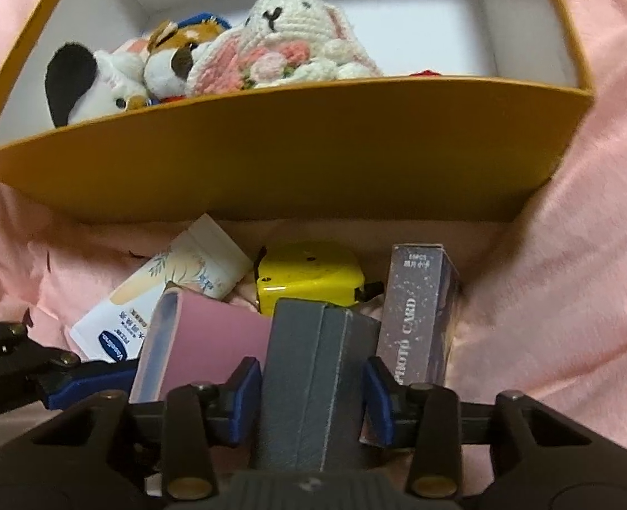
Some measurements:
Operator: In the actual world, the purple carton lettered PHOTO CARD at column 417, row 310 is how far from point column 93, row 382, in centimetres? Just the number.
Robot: 12.7
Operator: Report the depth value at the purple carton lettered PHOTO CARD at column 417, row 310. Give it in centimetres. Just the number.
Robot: 16.2
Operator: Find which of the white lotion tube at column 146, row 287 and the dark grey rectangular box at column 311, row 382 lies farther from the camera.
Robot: white lotion tube
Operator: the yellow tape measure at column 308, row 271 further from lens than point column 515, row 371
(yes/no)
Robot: Yes.
